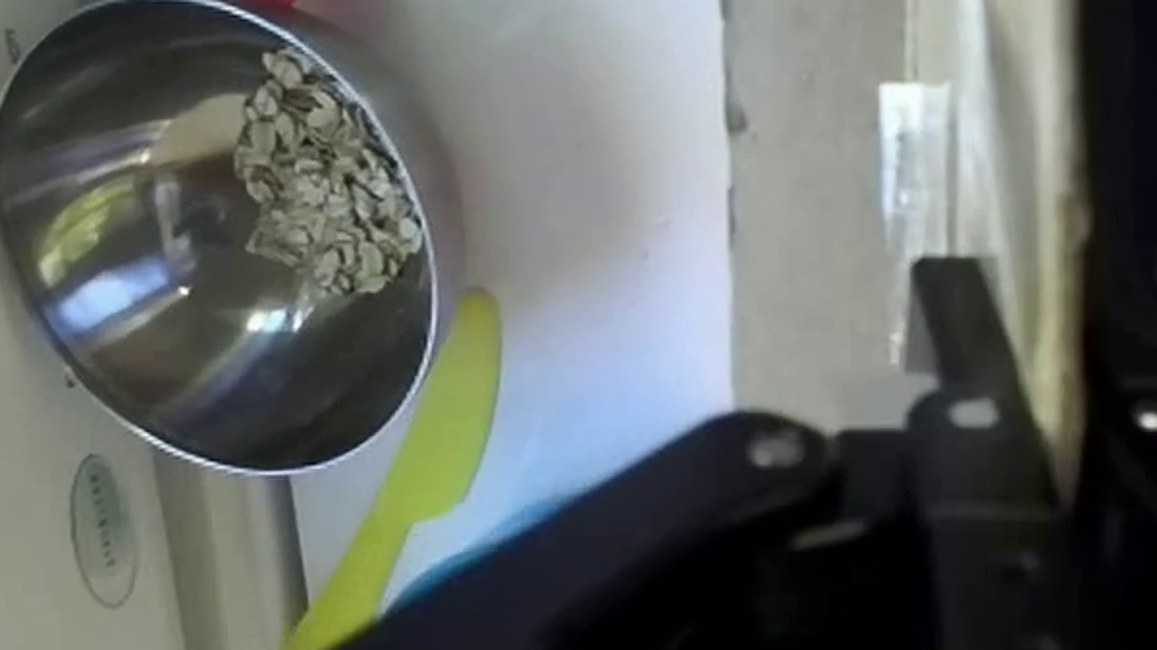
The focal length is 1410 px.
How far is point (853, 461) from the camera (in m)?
0.13
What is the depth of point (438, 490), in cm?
41.0
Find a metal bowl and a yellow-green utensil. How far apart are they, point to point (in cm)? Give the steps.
Metal bowl: pixel (259, 373), depth ≈ 35.5 cm
Yellow-green utensil: pixel (440, 454), depth ≈ 40.5 cm
Gap in the image plane ≈ 4.6 cm
Depth gap = 40.5 − 35.5 = 5.0 cm
Straight-line distance = √(gap in the image plane² + depth gap²) = √(4.6² + 5.0²) = 6.8 cm
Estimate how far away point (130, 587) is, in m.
0.41
